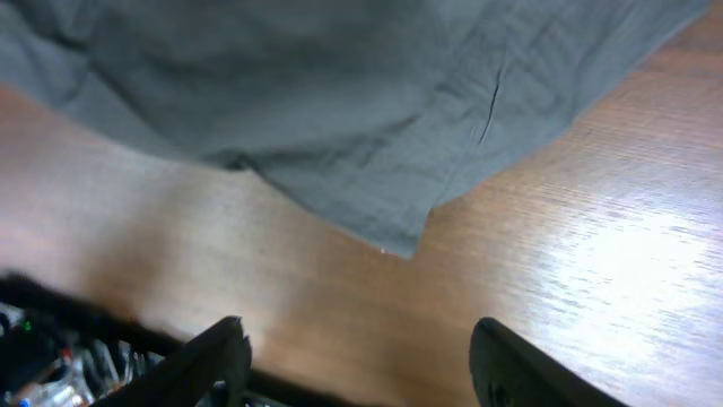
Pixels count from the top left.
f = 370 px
Sighting down the gripper, is the grey cloth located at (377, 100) within 2 cm of that line? (yes/no)
No

What distance separates the grey cloth from the camera? [cm]
Approximately 20.0 cm

